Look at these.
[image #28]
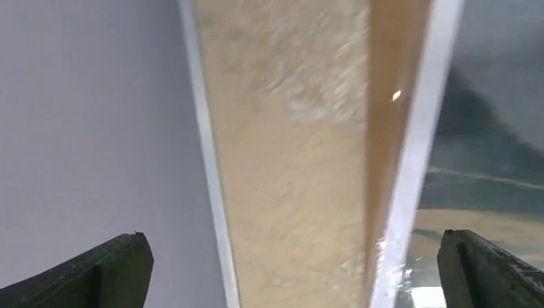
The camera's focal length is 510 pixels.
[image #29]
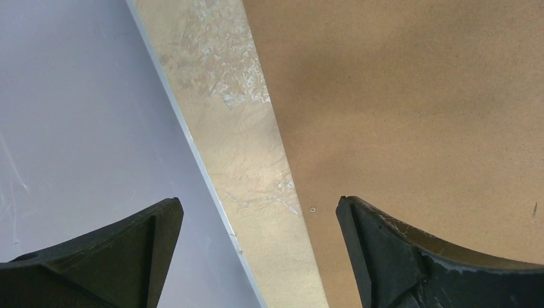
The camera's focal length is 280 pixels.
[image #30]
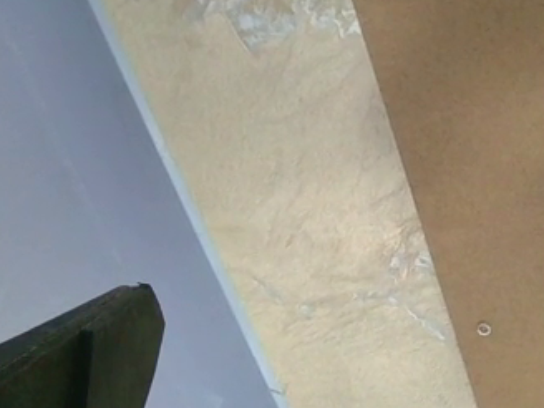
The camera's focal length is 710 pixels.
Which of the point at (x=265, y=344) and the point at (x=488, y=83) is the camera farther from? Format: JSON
{"estimate": "point at (x=265, y=344)"}
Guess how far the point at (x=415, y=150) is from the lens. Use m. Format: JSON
{"estimate_m": 0.215}
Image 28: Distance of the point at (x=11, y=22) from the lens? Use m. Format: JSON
{"estimate_m": 0.239}
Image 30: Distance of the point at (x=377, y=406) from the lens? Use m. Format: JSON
{"estimate_m": 0.269}
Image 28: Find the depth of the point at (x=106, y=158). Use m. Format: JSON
{"estimate_m": 0.293}
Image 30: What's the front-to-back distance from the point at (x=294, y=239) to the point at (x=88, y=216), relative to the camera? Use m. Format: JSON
{"estimate_m": 0.045}
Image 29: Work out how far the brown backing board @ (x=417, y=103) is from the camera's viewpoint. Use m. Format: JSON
{"estimate_m": 0.192}
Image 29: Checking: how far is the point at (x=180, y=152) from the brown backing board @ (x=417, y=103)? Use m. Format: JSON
{"estimate_m": 0.229}
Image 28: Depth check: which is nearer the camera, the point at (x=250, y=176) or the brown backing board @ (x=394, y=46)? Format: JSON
{"estimate": "brown backing board @ (x=394, y=46)"}
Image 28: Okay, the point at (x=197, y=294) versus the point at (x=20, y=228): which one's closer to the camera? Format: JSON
{"estimate": "point at (x=20, y=228)"}
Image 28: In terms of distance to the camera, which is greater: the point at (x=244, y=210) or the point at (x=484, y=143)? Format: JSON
{"estimate": "point at (x=244, y=210)"}
